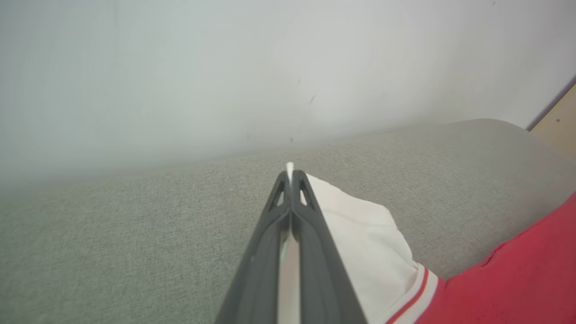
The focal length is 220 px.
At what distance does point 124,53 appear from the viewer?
0.252m

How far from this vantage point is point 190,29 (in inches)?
10.33

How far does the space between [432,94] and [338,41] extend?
32.0cm

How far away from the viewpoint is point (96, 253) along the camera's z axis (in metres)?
0.157

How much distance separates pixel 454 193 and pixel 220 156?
37.2 cm

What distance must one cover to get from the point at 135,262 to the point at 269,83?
294mm

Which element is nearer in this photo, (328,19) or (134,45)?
(134,45)

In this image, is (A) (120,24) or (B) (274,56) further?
(B) (274,56)

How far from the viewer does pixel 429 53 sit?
431 millimetres

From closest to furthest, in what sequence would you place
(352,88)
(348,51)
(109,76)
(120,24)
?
(120,24), (109,76), (348,51), (352,88)

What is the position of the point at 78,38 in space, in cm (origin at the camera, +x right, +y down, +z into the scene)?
(-23.1, -14.8, 22.6)

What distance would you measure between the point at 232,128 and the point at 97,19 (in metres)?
0.210

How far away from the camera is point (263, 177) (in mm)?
255

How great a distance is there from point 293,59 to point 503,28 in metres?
0.521

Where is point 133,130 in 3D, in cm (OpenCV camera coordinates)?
(-22.7, -6.1, 31.4)

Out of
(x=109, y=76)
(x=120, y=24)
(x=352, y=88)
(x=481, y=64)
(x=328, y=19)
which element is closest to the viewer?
(x=120, y=24)

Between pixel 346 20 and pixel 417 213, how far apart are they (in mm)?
296

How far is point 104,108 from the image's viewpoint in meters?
0.281

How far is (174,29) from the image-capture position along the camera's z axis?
256 millimetres

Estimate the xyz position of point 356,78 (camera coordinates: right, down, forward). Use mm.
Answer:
(129, -174, 406)

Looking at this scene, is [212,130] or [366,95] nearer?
[212,130]

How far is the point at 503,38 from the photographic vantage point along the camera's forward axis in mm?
481

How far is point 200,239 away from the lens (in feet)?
0.590
